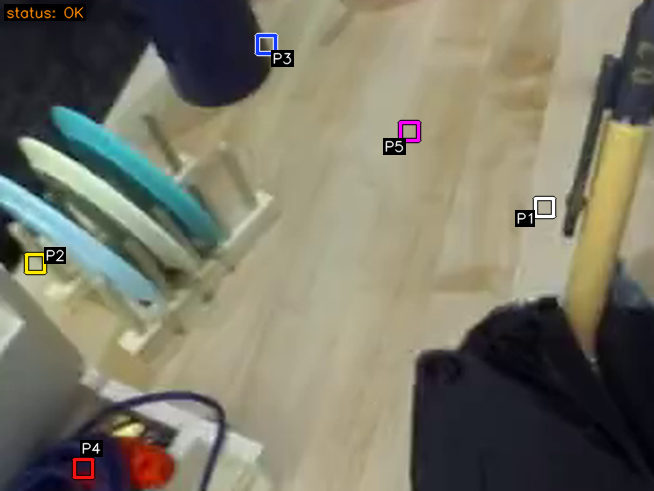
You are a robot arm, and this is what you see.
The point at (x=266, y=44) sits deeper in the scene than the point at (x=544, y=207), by 0.118 m.
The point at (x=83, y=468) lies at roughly 0.373 m from the camera.
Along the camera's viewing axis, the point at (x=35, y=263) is 0.523 m out.
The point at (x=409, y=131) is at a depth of 0.533 m.
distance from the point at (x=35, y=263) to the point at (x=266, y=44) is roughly 0.223 m
